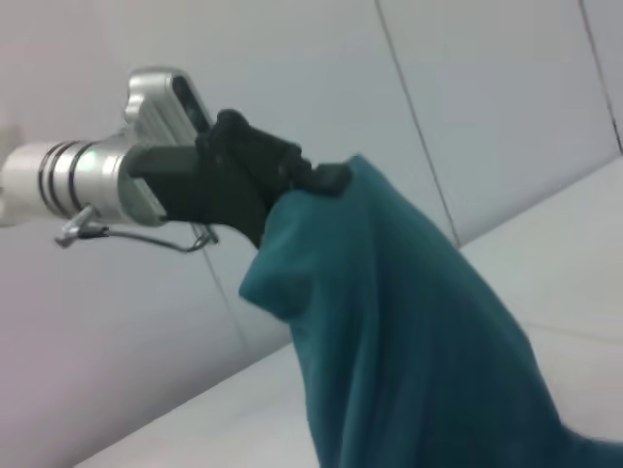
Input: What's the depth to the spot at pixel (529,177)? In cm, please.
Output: Approximately 109.8cm
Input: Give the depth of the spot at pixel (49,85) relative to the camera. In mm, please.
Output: Approximately 795mm
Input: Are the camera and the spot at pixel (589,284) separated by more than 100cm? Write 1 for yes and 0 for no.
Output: 0
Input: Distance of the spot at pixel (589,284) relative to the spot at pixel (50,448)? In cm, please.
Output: Approximately 71.7cm
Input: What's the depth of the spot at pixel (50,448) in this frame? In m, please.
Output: Approximately 0.799m
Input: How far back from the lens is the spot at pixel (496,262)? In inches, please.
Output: Approximately 34.3in
